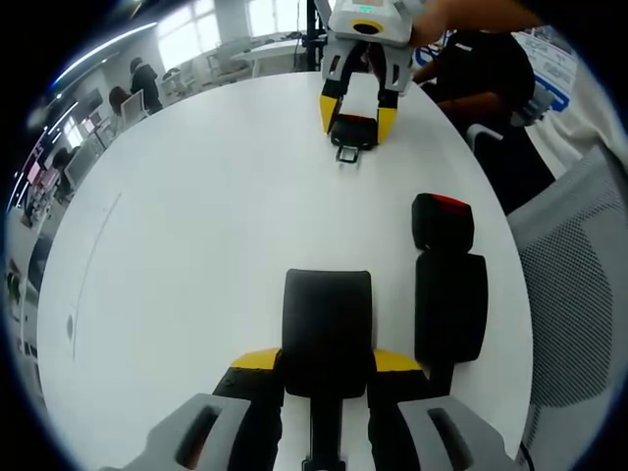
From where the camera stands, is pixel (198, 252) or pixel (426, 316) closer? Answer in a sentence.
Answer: When pixel (198, 252) and pixel (426, 316) are compared by distance to the camera, the closer is pixel (426, 316).
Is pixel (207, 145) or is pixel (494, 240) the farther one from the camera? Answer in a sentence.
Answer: Ranking pixel (207, 145) and pixel (494, 240) by depth, the farther comes out as pixel (207, 145).
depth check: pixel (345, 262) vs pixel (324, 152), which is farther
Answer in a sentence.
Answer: In this photo, of pixel (345, 262) and pixel (324, 152), the more distant one is pixel (324, 152).
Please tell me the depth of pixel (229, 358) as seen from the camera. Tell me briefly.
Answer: The camera sees pixel (229, 358) at a depth of 4.8 inches.
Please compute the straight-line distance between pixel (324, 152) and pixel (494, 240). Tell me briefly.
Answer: The Euclidean distance from pixel (324, 152) to pixel (494, 240) measures 8.2 inches.
